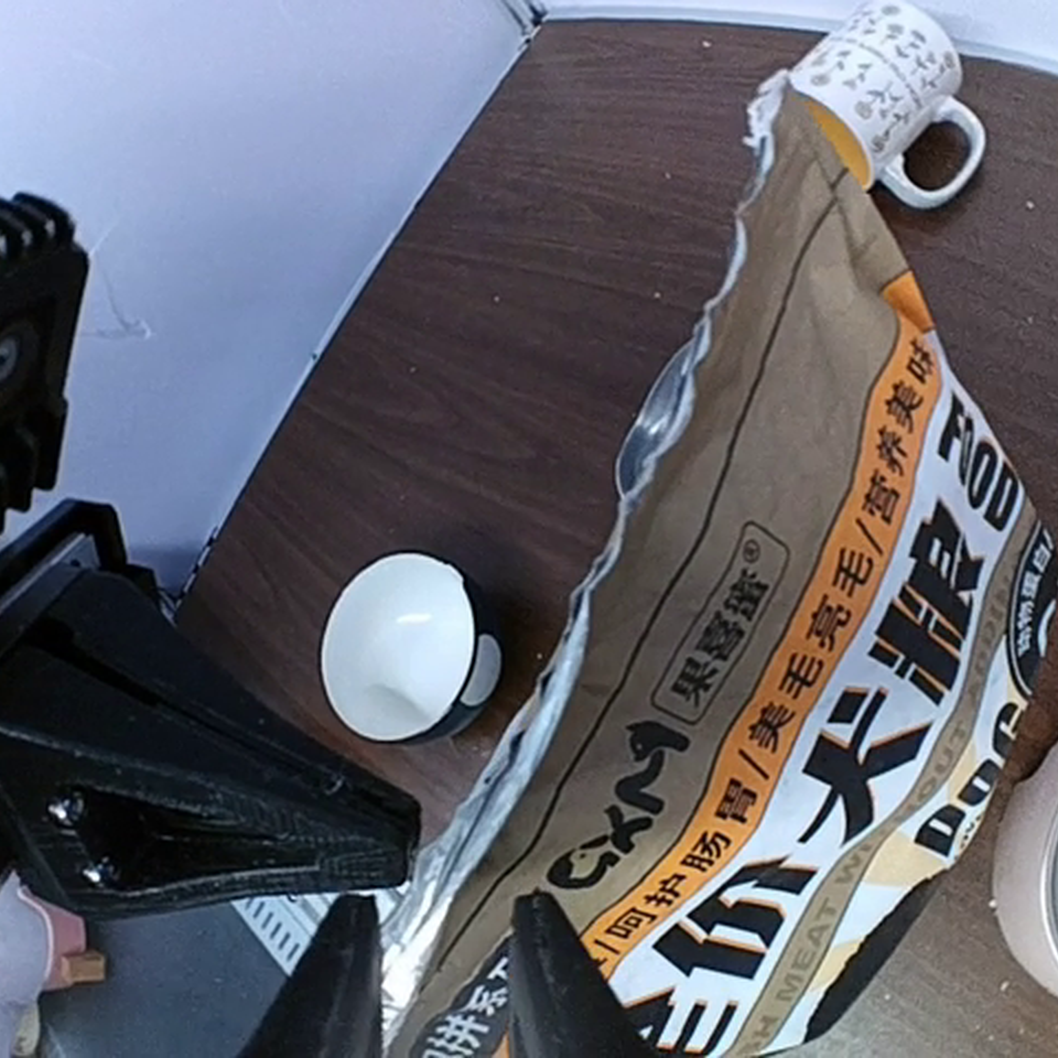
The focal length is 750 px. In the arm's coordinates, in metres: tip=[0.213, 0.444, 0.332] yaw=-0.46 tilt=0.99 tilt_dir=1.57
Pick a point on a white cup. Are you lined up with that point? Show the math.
White cup: pixel (404, 644)
Spot straight below the gripper: (611, 891)
Offset right in the image ≈ -0.216 m
Offset up in the image ≈ 0.138 m
Image right, in the arm's axes = (cos(yaw), sin(yaw)) = (cos(-0.46), sin(-0.46)) = (0.896, -0.444)
Image up, in the arm's axes = (-sin(yaw), cos(yaw)) = (0.444, 0.896)
Move = offset right × image right + offset up × image up = -0.216 × (0.896, -0.444) + 0.138 × (0.444, 0.896) = (-0.132, 0.220) m
New position = tip + move = (0.213, 0.444) + (-0.132, 0.220) = (0.081, 0.664) m
Distance to move = √((-0.132)² + 0.220²) = 0.257 m
Lined up (within 0.02 m)? 0.257 ≥ 0.02, so no
